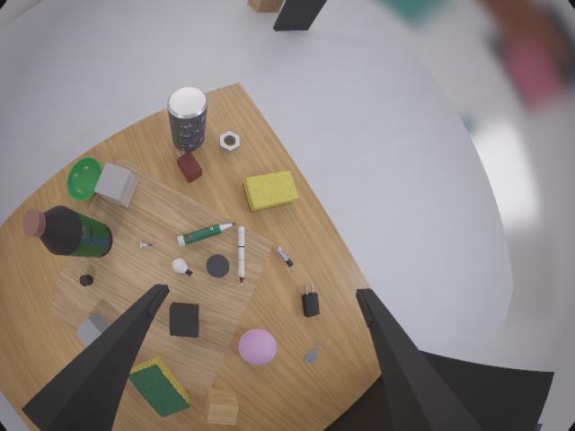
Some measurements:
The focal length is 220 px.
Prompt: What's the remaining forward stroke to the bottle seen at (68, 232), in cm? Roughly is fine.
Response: Close to 7 cm.

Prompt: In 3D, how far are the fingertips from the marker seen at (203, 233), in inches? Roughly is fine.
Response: I estimate 11 in.

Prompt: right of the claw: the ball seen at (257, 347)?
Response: no

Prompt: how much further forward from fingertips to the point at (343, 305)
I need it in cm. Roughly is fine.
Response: Approximately 27 cm.

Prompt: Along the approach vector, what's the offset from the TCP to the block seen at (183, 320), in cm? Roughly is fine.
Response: Roughly 13 cm ahead of the tips.

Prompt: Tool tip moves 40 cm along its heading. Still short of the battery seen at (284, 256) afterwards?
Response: no

